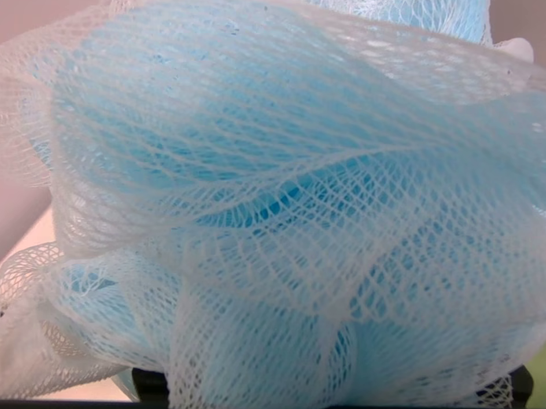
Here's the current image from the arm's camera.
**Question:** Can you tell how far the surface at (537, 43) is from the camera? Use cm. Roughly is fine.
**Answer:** 28 cm

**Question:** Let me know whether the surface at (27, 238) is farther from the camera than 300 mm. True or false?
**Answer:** true

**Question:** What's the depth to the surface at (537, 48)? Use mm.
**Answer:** 286 mm

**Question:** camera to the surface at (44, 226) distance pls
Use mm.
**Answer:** 510 mm

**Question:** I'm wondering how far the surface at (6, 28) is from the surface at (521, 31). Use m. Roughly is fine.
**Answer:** 0.54 m

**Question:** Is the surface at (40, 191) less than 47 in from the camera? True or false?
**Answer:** true

